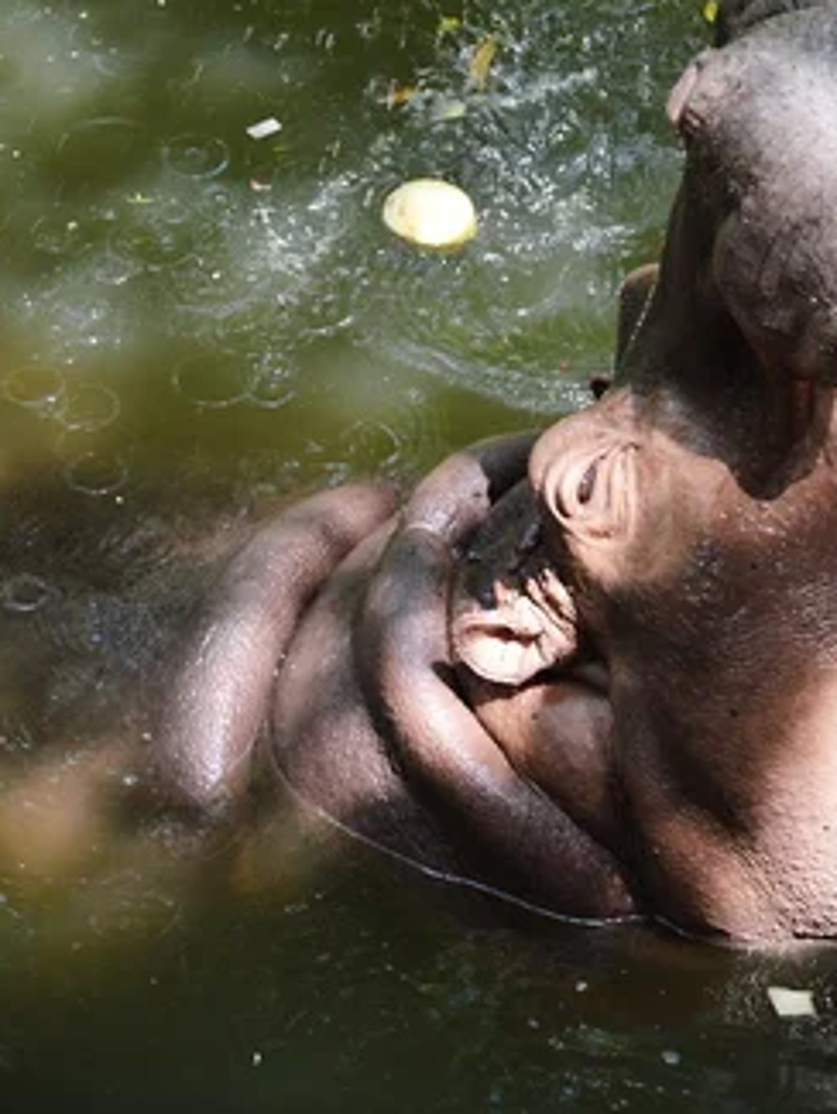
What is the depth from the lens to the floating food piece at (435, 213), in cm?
596.9
